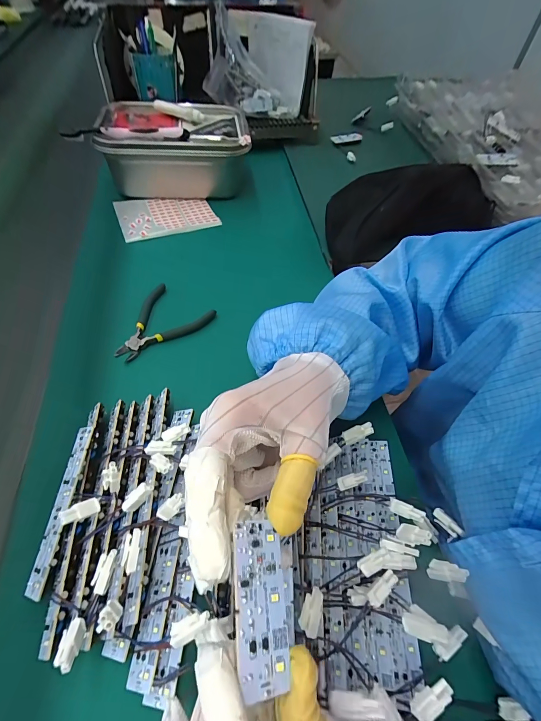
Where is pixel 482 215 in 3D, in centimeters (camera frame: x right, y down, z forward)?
(32.2, -21.8, 53.1)

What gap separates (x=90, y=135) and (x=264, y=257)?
31.8 centimetres

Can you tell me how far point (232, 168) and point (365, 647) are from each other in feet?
2.06

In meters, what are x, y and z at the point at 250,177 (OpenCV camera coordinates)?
(-0.037, -0.319, 0.609)

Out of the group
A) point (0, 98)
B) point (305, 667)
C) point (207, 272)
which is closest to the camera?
point (305, 667)

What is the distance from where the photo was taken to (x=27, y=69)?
3.414 feet

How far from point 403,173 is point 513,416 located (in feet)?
1.42

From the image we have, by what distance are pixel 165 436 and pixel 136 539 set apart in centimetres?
8.0

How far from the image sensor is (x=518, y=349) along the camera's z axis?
0.744ft

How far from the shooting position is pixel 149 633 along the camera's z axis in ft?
0.70

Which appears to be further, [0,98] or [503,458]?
[0,98]

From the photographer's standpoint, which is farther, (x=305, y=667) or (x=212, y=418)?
(x=212, y=418)

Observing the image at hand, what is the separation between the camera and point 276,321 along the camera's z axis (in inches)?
10.99

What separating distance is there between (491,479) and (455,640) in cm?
11.6

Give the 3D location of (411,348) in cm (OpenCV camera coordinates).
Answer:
(14.6, -1.0, 35.0)

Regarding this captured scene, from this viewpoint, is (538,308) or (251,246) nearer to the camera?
(538,308)

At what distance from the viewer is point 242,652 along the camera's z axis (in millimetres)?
121

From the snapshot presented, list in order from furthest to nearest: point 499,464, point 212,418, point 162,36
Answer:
point 162,36
point 499,464
point 212,418

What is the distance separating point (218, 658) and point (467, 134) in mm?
902

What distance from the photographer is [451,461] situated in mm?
260

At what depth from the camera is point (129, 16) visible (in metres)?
0.70

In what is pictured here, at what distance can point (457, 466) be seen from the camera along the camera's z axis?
25.0cm

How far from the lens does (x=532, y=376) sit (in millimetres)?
224
